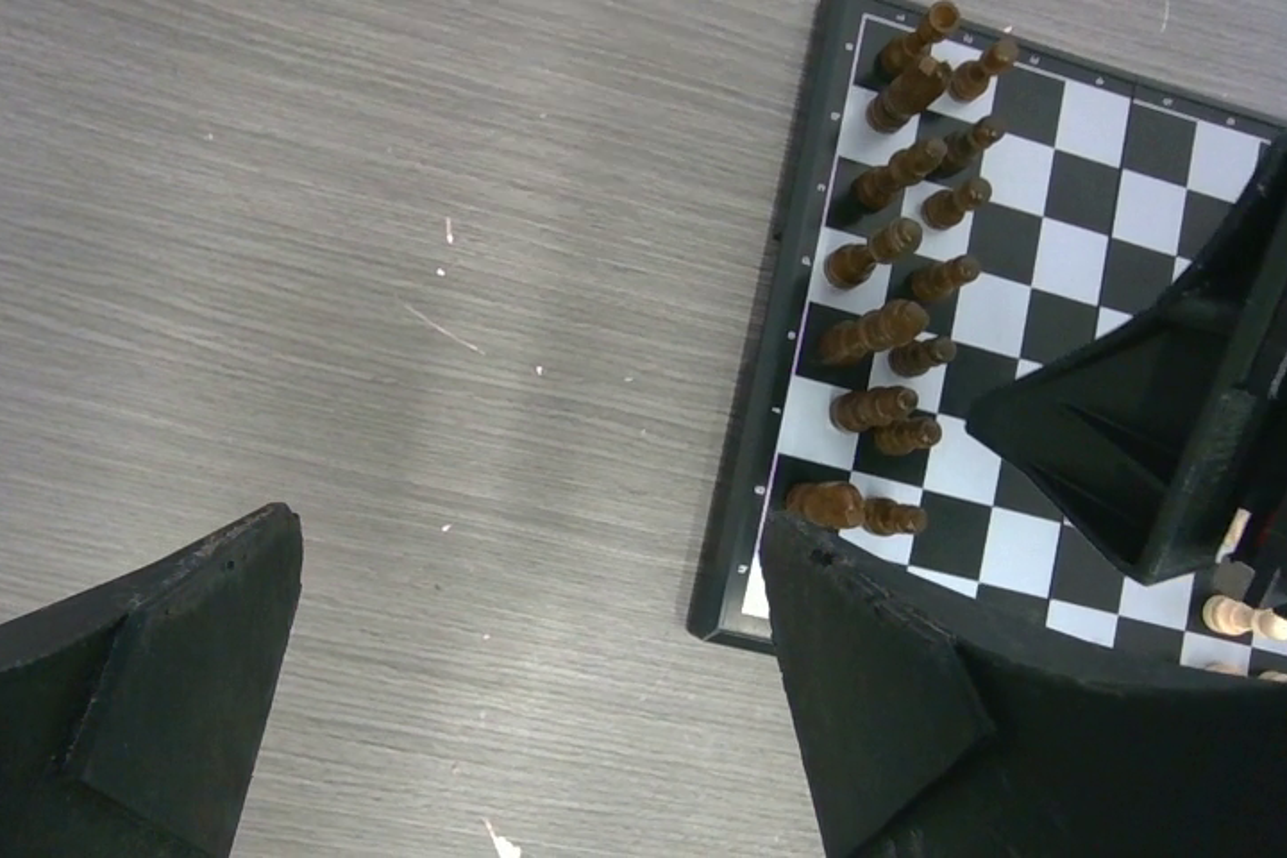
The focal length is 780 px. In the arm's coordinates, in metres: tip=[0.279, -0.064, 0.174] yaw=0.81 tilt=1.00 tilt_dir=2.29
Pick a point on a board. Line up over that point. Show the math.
Board: pixel (1098, 126)
Where the gripper would land: (477, 525)
Error right in the image ≈ 0.267 m
Error up in the image ≈ 0.172 m
Image right, in the arm's axes = (cos(yaw), sin(yaw)) = (cos(0.81), sin(0.81)) = (0.689, 0.724)
Image up, in the arm's axes = (-sin(yaw), cos(yaw)) = (-0.724, 0.689)
Move = error right × image right + error up × image up = 0.267 × (0.689, 0.724) + 0.172 × (-0.724, 0.689) = (0.059, 0.312) m
New position = tip + move = (0.279, -0.064) + (0.059, 0.312) = (0.338, 0.248) m
Length of the move = √(0.059² + 0.312²) = 0.318 m
Lined up before moving (within 0.02 m)? 0.318 ≥ 0.02, so no
